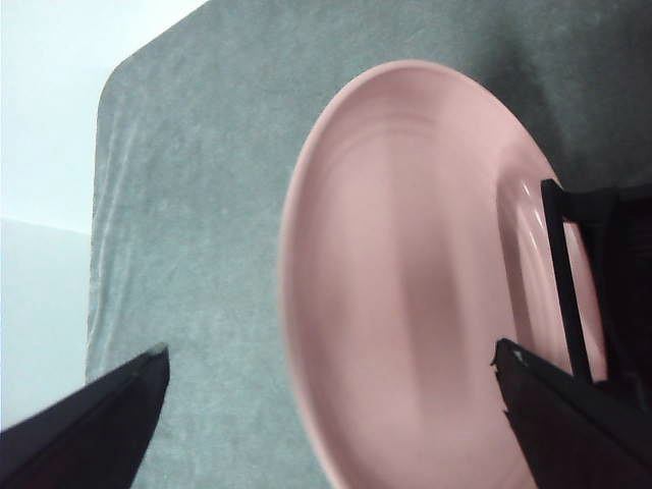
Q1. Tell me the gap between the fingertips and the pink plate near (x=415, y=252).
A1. 96 millimetres

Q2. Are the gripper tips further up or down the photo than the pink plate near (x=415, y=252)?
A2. down

